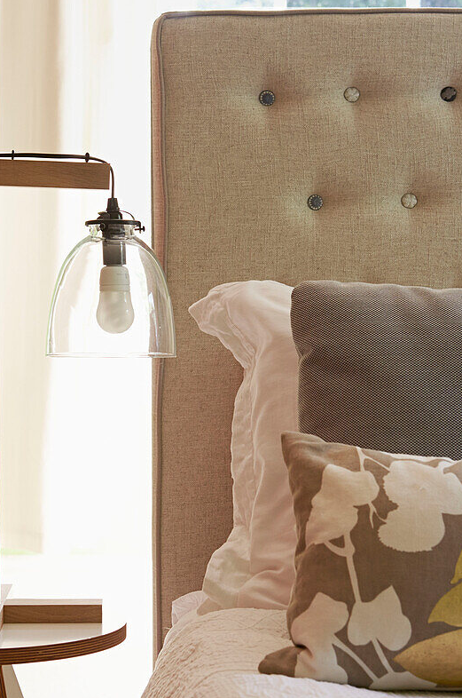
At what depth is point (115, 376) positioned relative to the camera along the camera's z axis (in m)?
2.45

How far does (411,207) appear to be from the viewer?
4.91ft

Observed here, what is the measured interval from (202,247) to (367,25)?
1.59 feet

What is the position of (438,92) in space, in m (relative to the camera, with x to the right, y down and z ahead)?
(0.37, -0.45, 1.50)

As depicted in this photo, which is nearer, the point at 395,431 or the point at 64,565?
the point at 395,431

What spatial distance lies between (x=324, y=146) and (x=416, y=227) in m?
0.21

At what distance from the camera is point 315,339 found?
111 centimetres

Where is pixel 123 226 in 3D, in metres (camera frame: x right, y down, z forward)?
(-0.13, -0.14, 1.00)

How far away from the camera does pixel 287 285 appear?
1.42 meters

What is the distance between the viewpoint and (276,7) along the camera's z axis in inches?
107

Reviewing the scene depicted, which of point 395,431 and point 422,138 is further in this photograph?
point 422,138

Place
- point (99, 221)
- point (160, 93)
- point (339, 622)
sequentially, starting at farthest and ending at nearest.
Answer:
point (160, 93)
point (99, 221)
point (339, 622)

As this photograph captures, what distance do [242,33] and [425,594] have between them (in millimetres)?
1022

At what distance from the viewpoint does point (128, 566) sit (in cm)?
242

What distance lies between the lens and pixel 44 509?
2.35m

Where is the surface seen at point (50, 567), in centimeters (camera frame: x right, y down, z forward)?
(-50, 60, 238)

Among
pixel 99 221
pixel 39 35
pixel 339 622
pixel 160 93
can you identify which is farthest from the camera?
pixel 39 35

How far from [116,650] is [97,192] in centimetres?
120

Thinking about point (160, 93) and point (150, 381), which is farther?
point (150, 381)

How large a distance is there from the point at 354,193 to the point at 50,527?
1.36m

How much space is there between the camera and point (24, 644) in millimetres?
961

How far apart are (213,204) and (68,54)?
1.15 m

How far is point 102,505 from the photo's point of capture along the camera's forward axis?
2.43 metres
